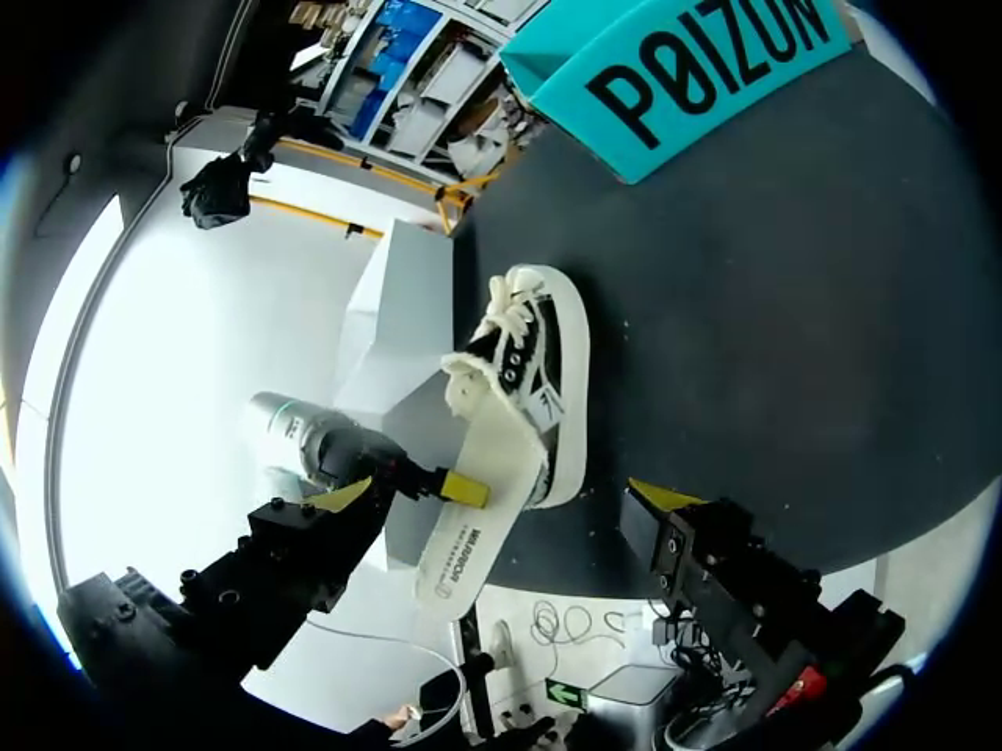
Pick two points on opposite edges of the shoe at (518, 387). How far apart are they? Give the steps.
Physical size: about 13.9 cm
Endpoints: (446, 387), (586, 387)
Apparent size = 586 - 446 = 140 px
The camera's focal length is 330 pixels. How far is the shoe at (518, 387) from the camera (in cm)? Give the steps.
Distance from the camera = focal length * physical size / apparent size = 330 * 13.9 / 140 = 32.8 cm
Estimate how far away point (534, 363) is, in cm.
30.0
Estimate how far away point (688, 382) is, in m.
0.234
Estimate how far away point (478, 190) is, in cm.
220.3
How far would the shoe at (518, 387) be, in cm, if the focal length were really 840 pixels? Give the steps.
Distance from the camera = focal length * physical size / apparent size = 840 * 13.9 / 140 = 83.4 cm
